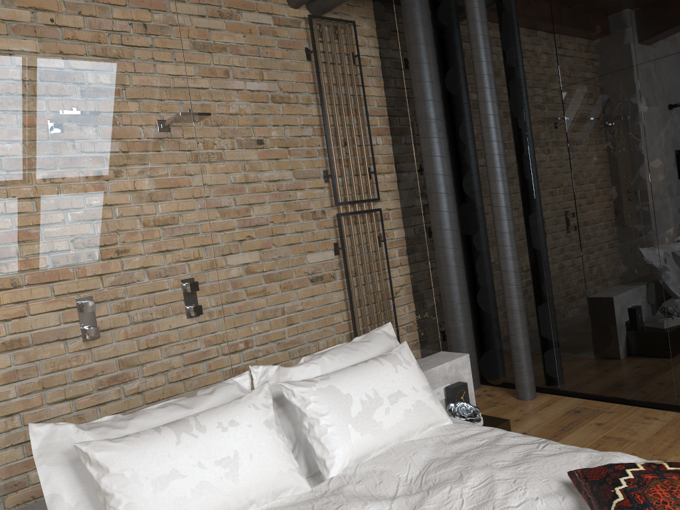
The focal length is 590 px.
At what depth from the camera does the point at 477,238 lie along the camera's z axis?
14.3 ft

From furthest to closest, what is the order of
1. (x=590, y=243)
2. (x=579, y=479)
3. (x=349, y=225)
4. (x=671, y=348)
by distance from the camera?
(x=590, y=243) > (x=671, y=348) > (x=349, y=225) > (x=579, y=479)

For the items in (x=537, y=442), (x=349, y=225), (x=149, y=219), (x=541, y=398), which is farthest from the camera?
(x=541, y=398)

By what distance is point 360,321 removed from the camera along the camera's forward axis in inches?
126

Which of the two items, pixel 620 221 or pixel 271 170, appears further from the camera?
pixel 620 221

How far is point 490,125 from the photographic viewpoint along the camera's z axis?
387 centimetres

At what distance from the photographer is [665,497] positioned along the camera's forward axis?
4.95 feet

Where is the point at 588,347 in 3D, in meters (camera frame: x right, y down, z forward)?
(1.61, 0.60, 3.82)

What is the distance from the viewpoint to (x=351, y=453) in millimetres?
2270

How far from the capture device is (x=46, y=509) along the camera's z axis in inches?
81.7

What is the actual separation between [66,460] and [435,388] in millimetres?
1931

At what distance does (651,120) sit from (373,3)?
1710 mm

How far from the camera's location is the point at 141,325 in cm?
244

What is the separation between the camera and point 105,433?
203 centimetres

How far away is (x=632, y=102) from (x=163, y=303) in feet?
9.23

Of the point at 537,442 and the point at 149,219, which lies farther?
the point at 149,219

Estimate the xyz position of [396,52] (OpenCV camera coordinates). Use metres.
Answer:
(0.33, -1.19, 3.48)

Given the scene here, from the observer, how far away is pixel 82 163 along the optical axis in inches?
91.5

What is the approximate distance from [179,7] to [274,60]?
1.69 feet

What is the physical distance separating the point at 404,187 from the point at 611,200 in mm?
1267

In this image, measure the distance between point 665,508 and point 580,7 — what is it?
3.04m

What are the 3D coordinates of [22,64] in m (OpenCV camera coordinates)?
(-1.19, -0.71, 2.21)

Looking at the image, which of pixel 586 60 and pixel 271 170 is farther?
pixel 586 60
